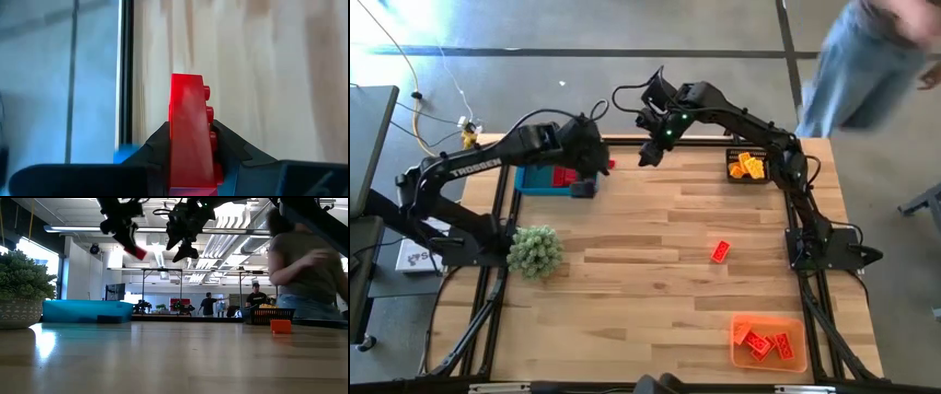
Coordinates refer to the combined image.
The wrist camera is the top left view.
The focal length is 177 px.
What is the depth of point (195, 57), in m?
0.341
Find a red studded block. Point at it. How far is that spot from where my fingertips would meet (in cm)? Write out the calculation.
Where the fingertips would meet: at (191, 130), depth ≈ 11.0 cm
Red studded block: at (190, 130), depth ≈ 9.0 cm
Ahead = object depth - fingertip depth = 9.0 - 11.0 = -2.0 cm
Right of the fingertips ≈ -0.3 cm
Down from the fingertips ≈ -0.3 cm
Distance = sqrt(ahead^2 + right^2 + down^2) = sqrt((-2.0)^2 + (-0.3)^2 + (-0.3)^2) = 2.0 cm
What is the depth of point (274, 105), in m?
0.279
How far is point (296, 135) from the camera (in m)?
0.263
